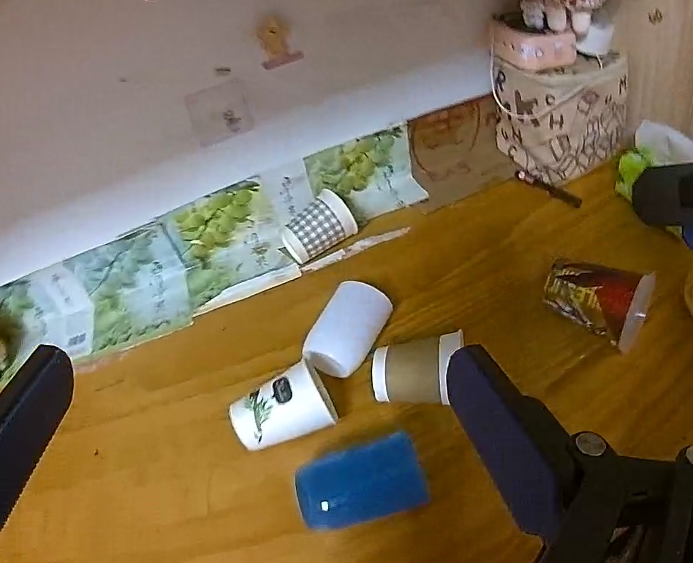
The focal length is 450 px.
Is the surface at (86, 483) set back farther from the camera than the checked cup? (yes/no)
No.

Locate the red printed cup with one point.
(599, 303)

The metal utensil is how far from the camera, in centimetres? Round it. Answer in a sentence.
I'd need a view that shows the metal utensil, and this one doesn't.

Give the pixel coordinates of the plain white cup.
(348, 327)

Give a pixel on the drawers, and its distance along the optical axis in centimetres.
I can't spot any drawers.

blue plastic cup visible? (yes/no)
Yes.

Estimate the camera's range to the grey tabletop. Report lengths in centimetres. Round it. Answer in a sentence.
I can't spot any grey tabletop.

